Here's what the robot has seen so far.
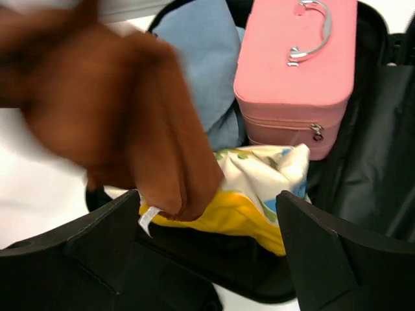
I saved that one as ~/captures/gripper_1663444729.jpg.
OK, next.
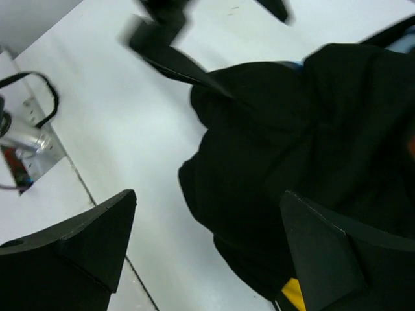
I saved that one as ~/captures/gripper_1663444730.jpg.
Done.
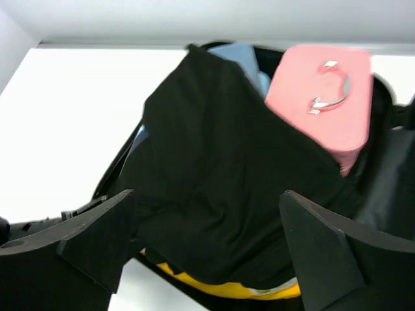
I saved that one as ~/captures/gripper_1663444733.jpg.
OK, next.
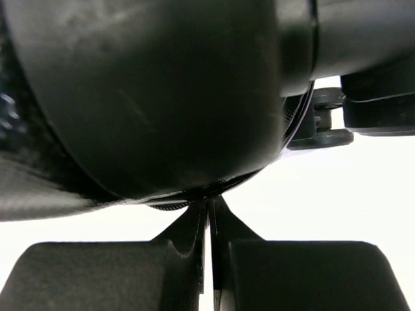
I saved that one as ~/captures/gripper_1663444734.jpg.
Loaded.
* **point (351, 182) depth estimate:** 0.232 metres
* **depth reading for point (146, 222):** 0.262 metres
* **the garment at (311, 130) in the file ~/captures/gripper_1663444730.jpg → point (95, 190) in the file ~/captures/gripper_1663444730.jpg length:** 0.423 metres
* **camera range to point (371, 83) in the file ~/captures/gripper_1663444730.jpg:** 0.244 metres
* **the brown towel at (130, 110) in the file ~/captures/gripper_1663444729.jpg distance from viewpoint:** 0.173 metres
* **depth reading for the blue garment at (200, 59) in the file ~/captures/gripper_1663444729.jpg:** 0.358 metres
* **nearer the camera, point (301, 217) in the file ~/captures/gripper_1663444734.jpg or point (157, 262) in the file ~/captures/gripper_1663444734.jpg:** point (157, 262) in the file ~/captures/gripper_1663444734.jpg
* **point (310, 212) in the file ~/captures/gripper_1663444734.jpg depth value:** 0.238 metres
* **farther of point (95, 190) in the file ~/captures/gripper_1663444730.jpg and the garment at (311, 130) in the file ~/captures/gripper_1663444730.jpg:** point (95, 190) in the file ~/captures/gripper_1663444730.jpg
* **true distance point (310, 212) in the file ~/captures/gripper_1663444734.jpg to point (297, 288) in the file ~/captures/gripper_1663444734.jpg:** 0.226 metres
